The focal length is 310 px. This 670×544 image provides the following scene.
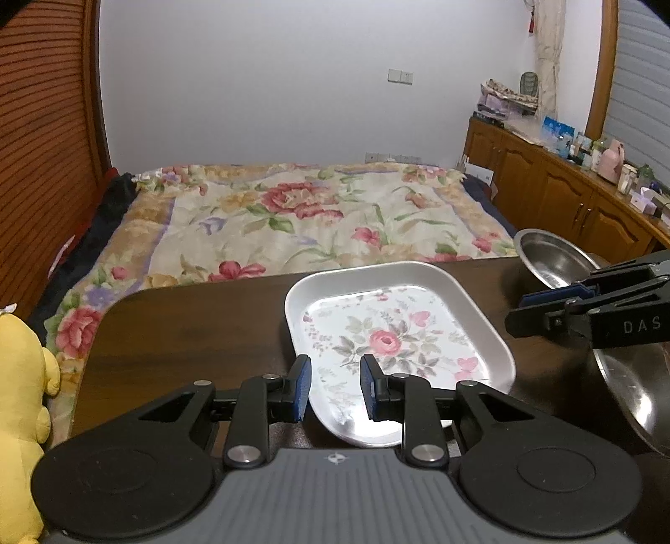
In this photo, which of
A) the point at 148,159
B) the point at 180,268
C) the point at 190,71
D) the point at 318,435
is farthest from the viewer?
the point at 148,159

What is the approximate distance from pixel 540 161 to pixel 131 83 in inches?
98.40

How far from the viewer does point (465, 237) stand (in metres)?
0.951

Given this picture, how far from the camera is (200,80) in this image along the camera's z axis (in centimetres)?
142.3

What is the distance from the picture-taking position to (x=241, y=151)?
1.808 meters

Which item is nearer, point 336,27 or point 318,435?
point 318,435

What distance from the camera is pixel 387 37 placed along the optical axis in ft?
4.806

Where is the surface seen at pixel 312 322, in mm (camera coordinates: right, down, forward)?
(-21, 23, 241)

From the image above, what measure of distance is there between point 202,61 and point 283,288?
6.240 feet

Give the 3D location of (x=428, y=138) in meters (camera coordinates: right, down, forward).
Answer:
(0.648, -1.115, 1.999)

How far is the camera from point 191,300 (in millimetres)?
255

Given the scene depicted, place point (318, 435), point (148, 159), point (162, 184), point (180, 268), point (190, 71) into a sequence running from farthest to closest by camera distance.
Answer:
point (148, 159), point (190, 71), point (162, 184), point (180, 268), point (318, 435)

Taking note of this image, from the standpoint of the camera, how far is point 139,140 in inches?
61.10

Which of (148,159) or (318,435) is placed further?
(148,159)

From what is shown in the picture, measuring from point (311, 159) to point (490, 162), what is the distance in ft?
4.017

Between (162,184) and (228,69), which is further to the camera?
(228,69)

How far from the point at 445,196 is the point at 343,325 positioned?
111.0 cm

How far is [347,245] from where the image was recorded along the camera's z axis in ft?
2.769

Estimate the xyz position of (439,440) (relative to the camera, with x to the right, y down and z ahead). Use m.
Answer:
(0.024, 0.035, 0.065)

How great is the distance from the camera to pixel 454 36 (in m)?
1.478

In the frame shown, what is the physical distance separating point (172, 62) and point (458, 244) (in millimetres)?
1886

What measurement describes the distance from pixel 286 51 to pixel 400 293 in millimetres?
1890

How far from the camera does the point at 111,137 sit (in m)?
1.460
